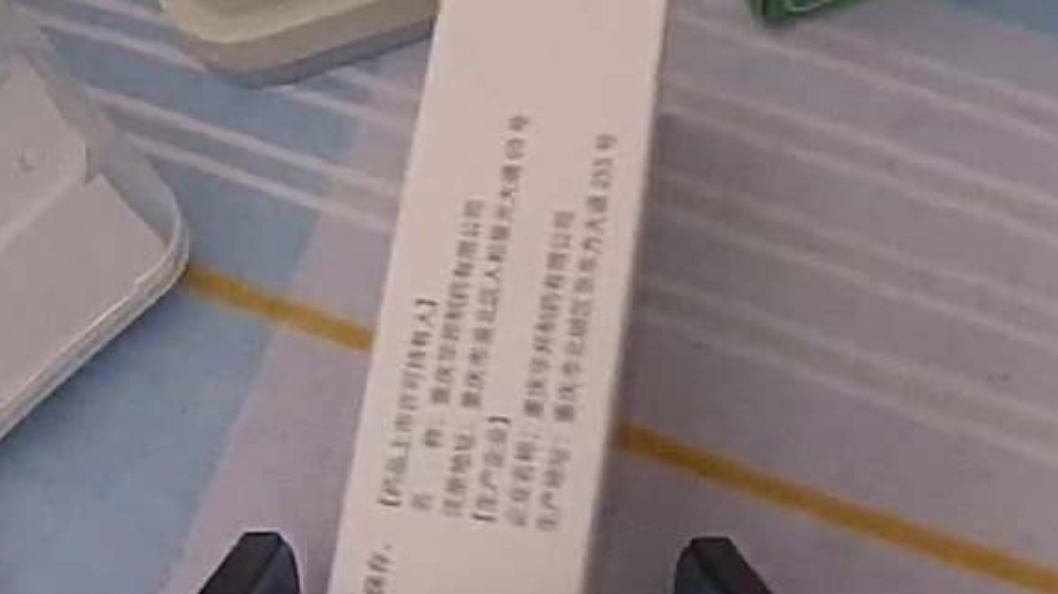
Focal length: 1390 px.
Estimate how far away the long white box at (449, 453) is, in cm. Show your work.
Real size ≈ 2.6 cm
Endpoints: (353, 438), (605, 478)
Size in pixels = √((605 - 353)² + (478 - 438)²) = 255 px
Distance = focal length × real size / size in pixels = 1390 × 2.6 / 255 = 14.2 cm
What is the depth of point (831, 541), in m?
0.170
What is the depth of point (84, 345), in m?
0.182
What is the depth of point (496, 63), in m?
0.154
